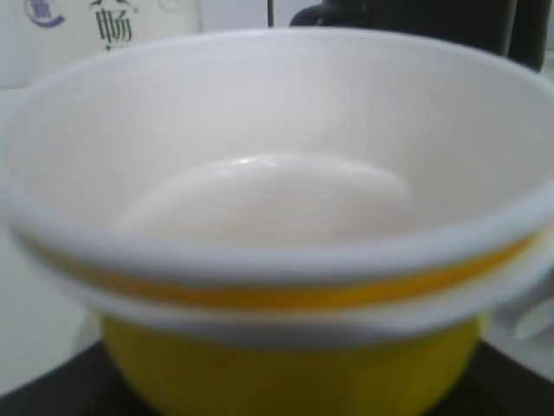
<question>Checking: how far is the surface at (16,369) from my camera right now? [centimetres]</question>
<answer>Maybe 11.8 cm.</answer>
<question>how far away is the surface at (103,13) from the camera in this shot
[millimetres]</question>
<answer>Around 123 mm.</answer>
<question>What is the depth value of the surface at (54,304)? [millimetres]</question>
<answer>The camera is 137 mm from the surface at (54,304).</answer>
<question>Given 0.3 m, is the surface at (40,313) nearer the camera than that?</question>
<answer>yes</answer>
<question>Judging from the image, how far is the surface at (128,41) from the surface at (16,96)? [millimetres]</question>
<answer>Roughly 224 mm in a straight line.</answer>
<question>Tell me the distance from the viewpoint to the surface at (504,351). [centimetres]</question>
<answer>It's 12.0 cm away.</answer>
